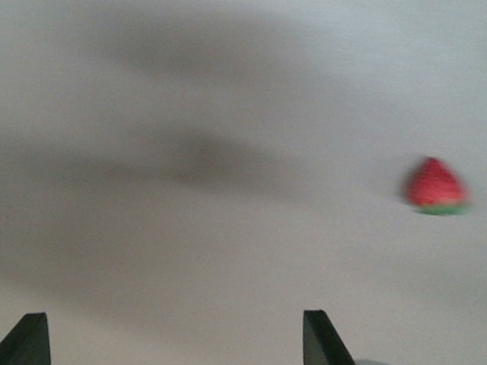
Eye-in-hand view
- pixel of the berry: <435, 186>
